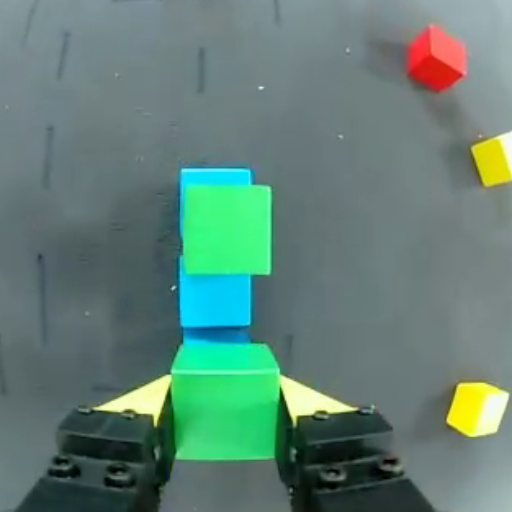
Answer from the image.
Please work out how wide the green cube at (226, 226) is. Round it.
The green cube at (226, 226) has a width of 3 cm.
